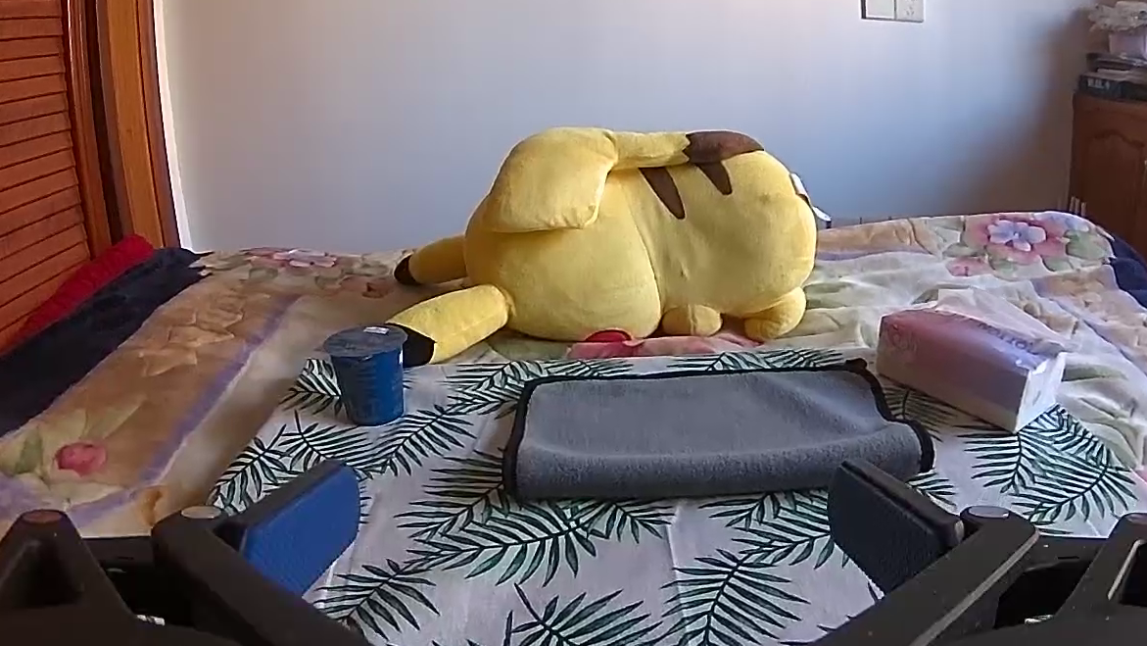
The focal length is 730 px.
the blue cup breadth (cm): 5.8
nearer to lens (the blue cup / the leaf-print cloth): leaf-print cloth
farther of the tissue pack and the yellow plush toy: yellow plush toy
